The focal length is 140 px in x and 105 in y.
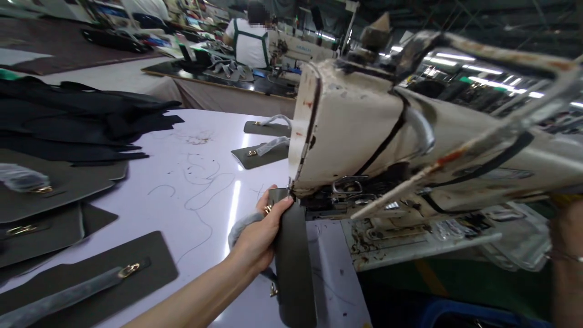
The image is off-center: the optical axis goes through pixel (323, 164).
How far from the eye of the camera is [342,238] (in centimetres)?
35.8

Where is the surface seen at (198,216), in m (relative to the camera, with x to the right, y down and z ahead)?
(-0.278, 0.154, 0.319)

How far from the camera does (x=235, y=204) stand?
1.162ft

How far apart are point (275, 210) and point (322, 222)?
0.659 feet

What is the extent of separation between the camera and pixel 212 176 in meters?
0.391

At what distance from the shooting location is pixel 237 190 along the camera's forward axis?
0.379 metres

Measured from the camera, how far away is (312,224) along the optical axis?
36.0 centimetres

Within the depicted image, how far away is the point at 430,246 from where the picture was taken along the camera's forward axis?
41.7 centimetres

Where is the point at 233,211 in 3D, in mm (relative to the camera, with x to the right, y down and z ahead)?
(-212, 151, 340)

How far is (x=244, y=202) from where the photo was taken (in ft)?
1.188

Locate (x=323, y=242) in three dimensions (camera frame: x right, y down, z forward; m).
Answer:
(0.004, 0.247, 0.336)

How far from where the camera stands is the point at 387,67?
6.1 centimetres

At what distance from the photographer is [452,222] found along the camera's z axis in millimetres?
486
